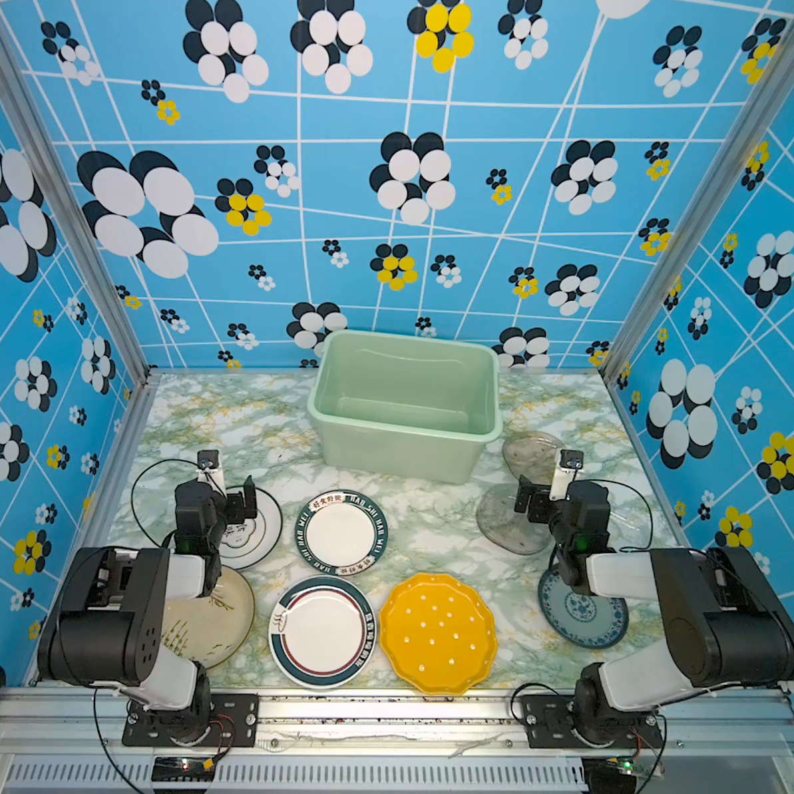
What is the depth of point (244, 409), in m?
1.153
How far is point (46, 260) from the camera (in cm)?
89.2
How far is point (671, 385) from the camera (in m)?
1.039
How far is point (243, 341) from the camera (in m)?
1.202
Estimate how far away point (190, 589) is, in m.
0.650
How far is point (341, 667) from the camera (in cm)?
79.7
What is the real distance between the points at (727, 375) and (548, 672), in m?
0.624
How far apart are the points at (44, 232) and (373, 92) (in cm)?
63.0
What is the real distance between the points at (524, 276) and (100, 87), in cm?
86.5
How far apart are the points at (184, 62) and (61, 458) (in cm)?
72.4
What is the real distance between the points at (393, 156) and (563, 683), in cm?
93.8
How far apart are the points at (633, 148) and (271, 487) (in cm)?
92.2
